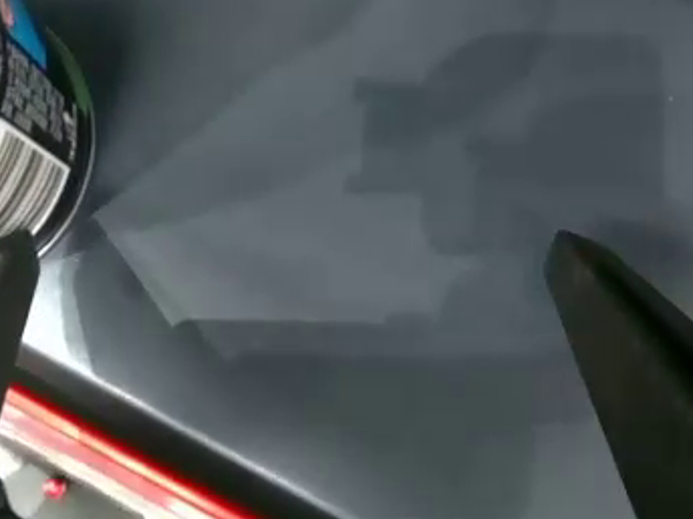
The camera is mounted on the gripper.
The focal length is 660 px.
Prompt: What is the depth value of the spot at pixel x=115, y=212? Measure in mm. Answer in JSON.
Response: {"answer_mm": 140}

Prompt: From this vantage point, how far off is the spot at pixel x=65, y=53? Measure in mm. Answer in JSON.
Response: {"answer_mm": 139}

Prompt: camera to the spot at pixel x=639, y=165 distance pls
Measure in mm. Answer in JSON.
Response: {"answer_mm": 157}

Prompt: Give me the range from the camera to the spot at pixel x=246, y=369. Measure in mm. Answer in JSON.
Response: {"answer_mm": 139}

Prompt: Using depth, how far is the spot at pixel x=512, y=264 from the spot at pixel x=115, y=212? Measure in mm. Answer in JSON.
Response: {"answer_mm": 87}

